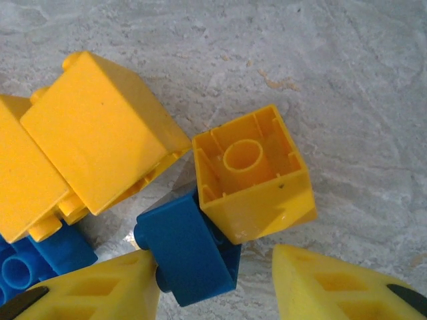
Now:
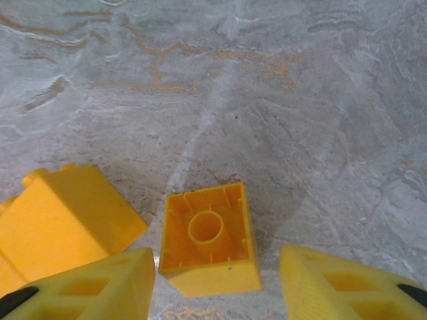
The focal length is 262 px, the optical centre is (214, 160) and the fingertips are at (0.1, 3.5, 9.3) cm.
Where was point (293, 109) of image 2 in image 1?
[368, 4]
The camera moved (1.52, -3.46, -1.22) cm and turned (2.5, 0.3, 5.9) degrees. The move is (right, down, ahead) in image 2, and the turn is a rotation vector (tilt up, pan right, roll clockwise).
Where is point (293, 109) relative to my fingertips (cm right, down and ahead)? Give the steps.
Same point in image 1: (368, 4)
Lens distortion: small
With the camera's turn undone = (368, 4) rotated by (-2.5, -0.3, -5.9) degrees = (346, 5)
Parallax in y = 5 - 109 = -104 px
Pixels from centre = 5 - 160 = -155 px
Depth = (focal length * move down - pixels from centre * move ahead) / parallax = (262 * (-3.46) - (-155) * (-1.22)) / (-104) = (-906.52 - 189.1) / (-104) = -1095.62 / (-104) = 10.5 cm
Right of the camera = (x - centre x) * depth / focal length = (293 - 214) * 10.5 / 262 = 3.2 cm
Down from the camera = (y - centre y) * depth / focal length = (109 - 160) * 10.5 / 262 = -2.0 cm
From the fingertips = (right, down, depth) - fingertips = (3.2, -2.0, 10.5) - (0.1, 3.5, 9.3) = (3.1, -5.5, 1.2) cm
Would the fingertips close on that exact spot? no
